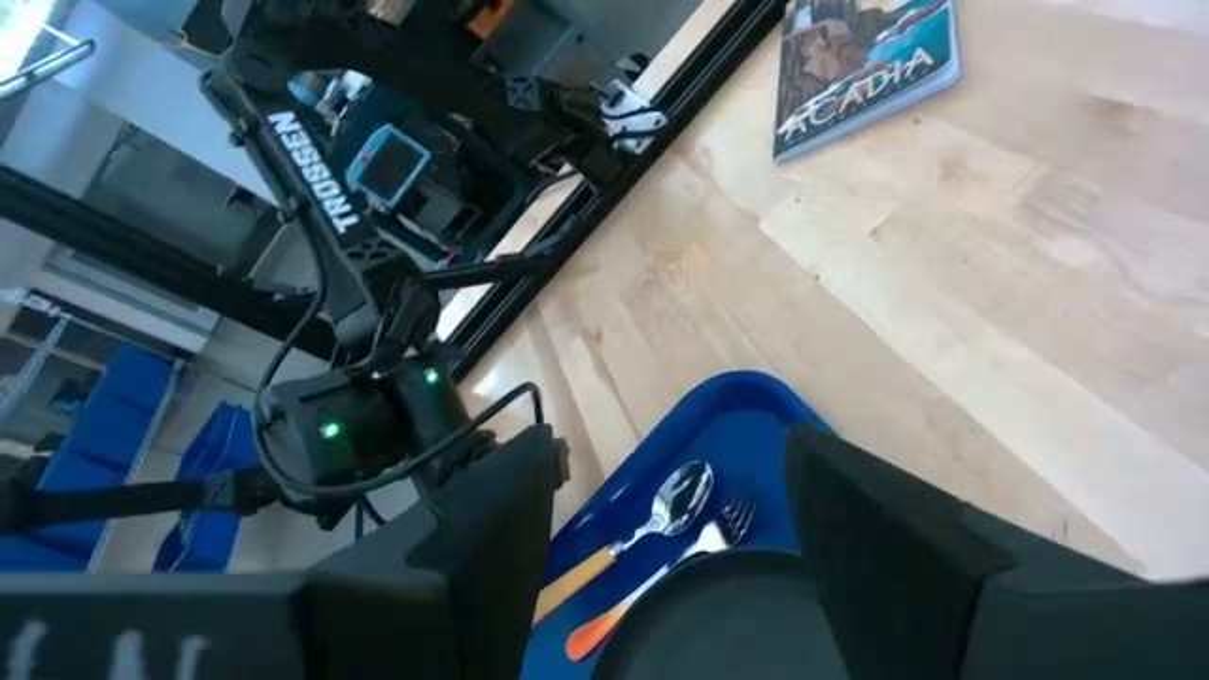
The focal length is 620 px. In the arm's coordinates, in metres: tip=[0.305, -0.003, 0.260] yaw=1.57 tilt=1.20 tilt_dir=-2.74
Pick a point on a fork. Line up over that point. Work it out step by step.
Fork: at (732, 527)
Spot straight below the gripper: (1081, 669)
Offset right in the image ≈ -0.157 m
Offset up in the image ≈ 0.104 m
Image right, in the arm's axes = (cos(yaw), sin(yaw)) = (cos(1.57), sin(1.57)) = (0.001, 1.000)
Image up, in the arm's axes = (-sin(yaw), cos(yaw)) = (-1.000, 0.001)
Move = offset right · image right + offset up · image up = -0.157 · (0.001, 1.000) + 0.104 · (-1.000, 0.001) = (-0.104, -0.157) m
New position = tip + move = (0.305, -0.003) + (-0.104, -0.157) = (0.201, -0.160) m
Distance to move = √((-0.104)² + (-0.157)²) = 0.188 m
Lined up before the move (within 0.02 m)? 0.188 ≥ 0.02, so no
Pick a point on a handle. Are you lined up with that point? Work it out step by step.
Handle: at (556, 594)
Spot straight below the gripper: (1081, 669)
Offset right in the image ≈ -0.326 m
Offset up in the image ≈ 0.095 m
Image right, in the arm's axes = (cos(yaw), sin(yaw)) = (cos(1.57), sin(1.57)) = (0.001, 1.000)
Image up, in the arm's axes = (-sin(yaw), cos(yaw)) = (-1.000, 0.001)
Move = offset right · image right + offset up · image up = -0.326 · (0.001, 1.000) + 0.095 · (-1.000, 0.001) = (-0.095, -0.326) m
New position = tip + move = (0.305, -0.003) + (-0.095, -0.326) = (0.210, -0.329) m
Distance to move = √((-0.095)² + (-0.326)²) = 0.340 m
Lined up (within 0.02 m)? 0.340 ≥ 0.02, so no
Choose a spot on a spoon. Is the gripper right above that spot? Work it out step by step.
Spoon: at (682, 493)
Spot straight below the gripper: (1081, 669)
Offset right in the image ≈ -0.192 m
Offset up in the image ≈ 0.137 m
Image right, in the arm's axes = (cos(yaw), sin(yaw)) = (cos(1.57), sin(1.57)) = (0.001, 1.000)
Image up, in the arm's axes = (-sin(yaw), cos(yaw)) = (-1.000, 0.001)
Move = offset right · image right + offset up · image up = -0.192 · (0.001, 1.000) + 0.137 · (-1.000, 0.001) = (-0.137, -0.192) m
New position = tip + move = (0.305, -0.003) + (-0.137, -0.192) = (0.168, -0.195) m
Distance to move = √((-0.137)² + (-0.192)²) = 0.236 m
Lined up (within 0.02 m)? 0.236 ≥ 0.02, so no
